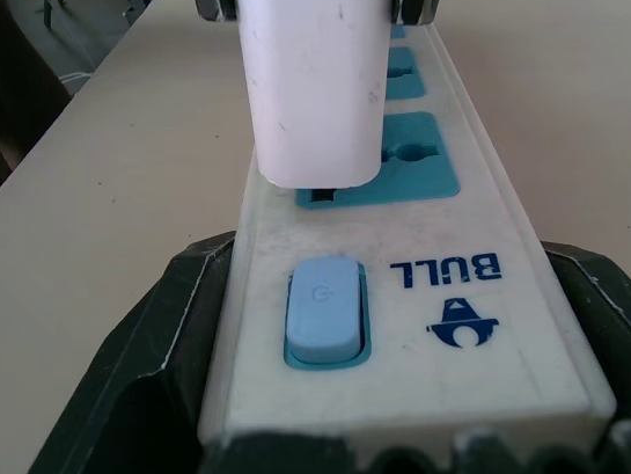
<question>As seen in the frame, should the charger be carried up or down to reach the blue switch?</question>
<answer>down</answer>
<question>is the blue switch less than 22 millimetres across
True or false?</question>
<answer>true</answer>
